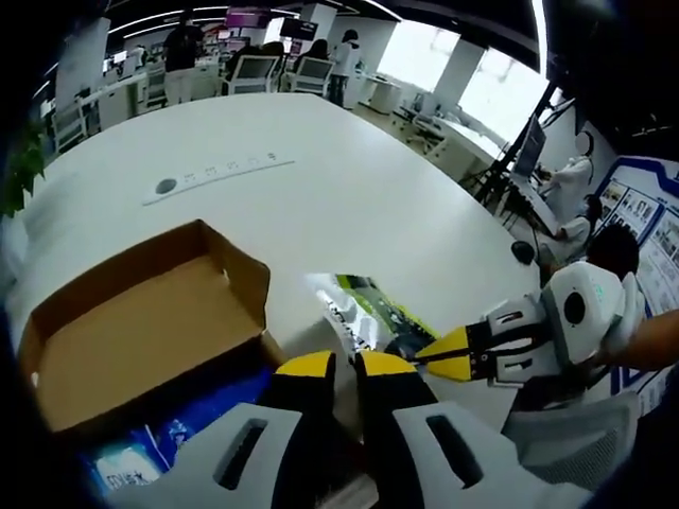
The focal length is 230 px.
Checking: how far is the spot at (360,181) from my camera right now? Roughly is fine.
42 centimeters
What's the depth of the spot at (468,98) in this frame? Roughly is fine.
324 centimeters
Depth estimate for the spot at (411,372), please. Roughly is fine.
8 centimeters
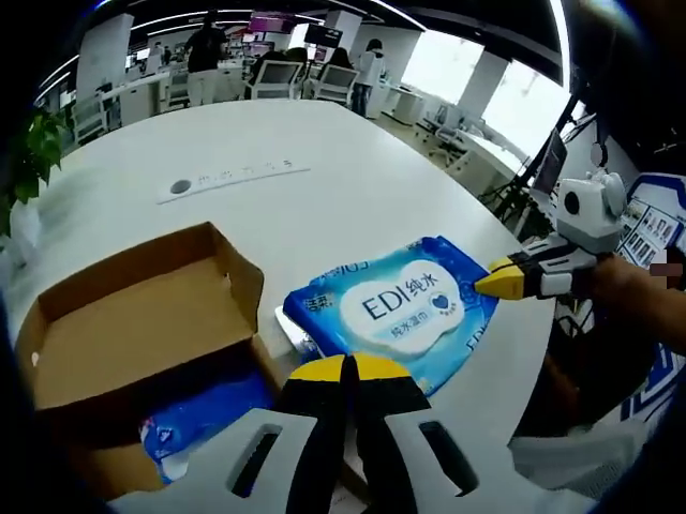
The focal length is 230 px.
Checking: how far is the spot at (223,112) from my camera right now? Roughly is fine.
54 centimeters
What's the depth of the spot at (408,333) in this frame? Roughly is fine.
15 centimeters
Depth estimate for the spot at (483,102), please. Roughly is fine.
318 centimeters
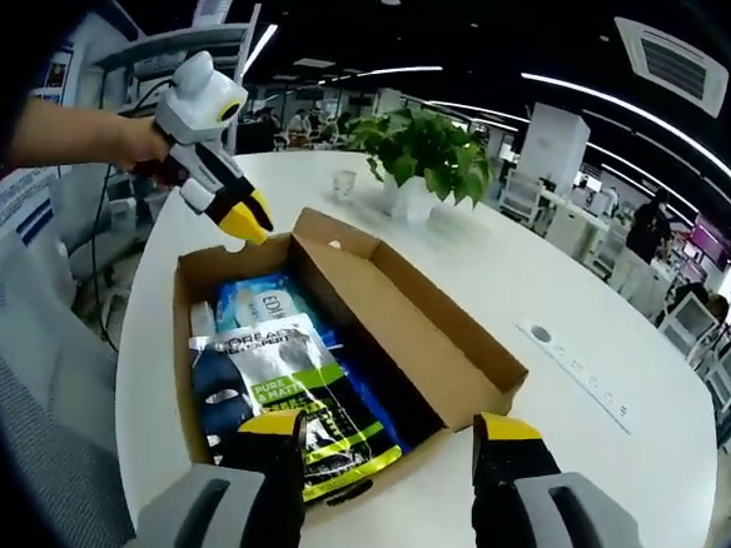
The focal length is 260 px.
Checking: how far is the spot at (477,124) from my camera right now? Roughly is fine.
516 centimeters
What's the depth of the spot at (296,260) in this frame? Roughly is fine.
32 centimeters
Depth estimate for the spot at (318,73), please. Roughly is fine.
494 centimeters
